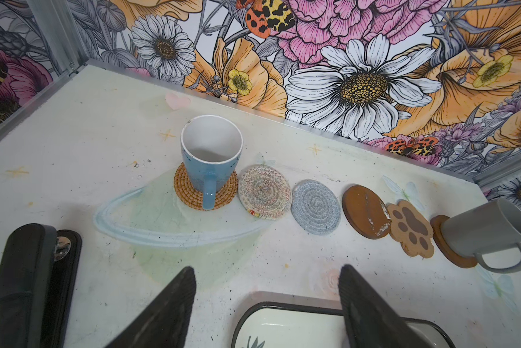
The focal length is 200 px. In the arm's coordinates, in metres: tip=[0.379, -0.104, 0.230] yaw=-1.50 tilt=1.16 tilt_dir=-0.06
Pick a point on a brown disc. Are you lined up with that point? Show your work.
Brown disc: pixel (366, 214)
Going straight down, the gripper lands at: (216, 314)
Error right in the image ≈ 0.281 m
Error up in the image ≈ 0.163 m
Image right, in the arm's axes = (cos(yaw), sin(yaw)) = (cos(-1.50), sin(-1.50)) = (0.071, -0.997)
Image up, in the arm's axes = (-sin(yaw), cos(yaw)) = (0.997, 0.071)
Move = error right × image right + error up × image up = 0.281 × (0.071, -0.997) + 0.163 × (0.997, 0.071) = (0.182, -0.269) m
New position = tip + move = (0.379, -0.104) + (0.182, -0.269) = (0.561, -0.373) m
Distance to move = √(0.182² + (-0.269)²) = 0.325 m
Lined up (within 0.02 m)? 0.325 ≥ 0.02, so no
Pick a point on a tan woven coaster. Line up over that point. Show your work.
Tan woven coaster: pixel (191, 197)
Going straight down, the gripper lands at: (216, 314)
Error right in the image ≈ -0.065 m
Error up in the image ≈ 0.147 m
Image right, in the arm's axes = (cos(yaw), sin(yaw)) = (cos(-1.50), sin(-1.50)) = (0.071, -0.997)
Image up, in the arm's axes = (-sin(yaw), cos(yaw)) = (0.997, 0.071)
Move = error right × image right + error up × image up = -0.065 × (0.071, -0.997) + 0.147 × (0.997, 0.071) = (0.142, 0.075) m
New position = tip + move = (0.379, -0.104) + (0.142, 0.075) = (0.521, -0.029) m
Distance to move = √(0.142² + 0.075²) = 0.161 m
Lined up already (within 0.02 m)? 0.161 ≥ 0.02, so no
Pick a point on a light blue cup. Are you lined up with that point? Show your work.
Light blue cup: pixel (210, 136)
Going straight down, the gripper lands at: (216, 314)
Error right in the image ≈ -0.051 m
Error up in the image ≈ 0.205 m
Image right, in the arm's axes = (cos(yaw), sin(yaw)) = (cos(-1.50), sin(-1.50)) = (0.071, -0.997)
Image up, in the arm's axes = (-sin(yaw), cos(yaw)) = (0.997, 0.071)
Move = error right × image right + error up × image up = -0.051 × (0.071, -0.997) + 0.205 × (0.997, 0.071) = (0.201, 0.065) m
New position = tip + move = (0.379, -0.104) + (0.201, 0.065) = (0.580, -0.039) m
Distance to move = √(0.201² + 0.065²) = 0.211 m
Lined up (within 0.02 m)? 0.211 ≥ 0.02, so no
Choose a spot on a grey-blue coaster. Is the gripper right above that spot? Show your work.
Grey-blue coaster: pixel (315, 207)
Going straight down, the gripper lands at: (216, 314)
Error right in the image ≈ 0.165 m
Error up in the image ≈ 0.162 m
Image right, in the arm's axes = (cos(yaw), sin(yaw)) = (cos(-1.50), sin(-1.50)) = (0.071, -0.997)
Image up, in the arm's axes = (-sin(yaw), cos(yaw)) = (0.997, 0.071)
Move = error right × image right + error up × image up = 0.165 × (0.071, -0.997) + 0.162 × (0.997, 0.071) = (0.173, -0.153) m
New position = tip + move = (0.379, -0.104) + (0.173, -0.153) = (0.552, -0.257) m
Distance to move = √(0.173² + (-0.153)²) = 0.231 m
Lined up (within 0.02 m)? 0.231 ≥ 0.02, so no
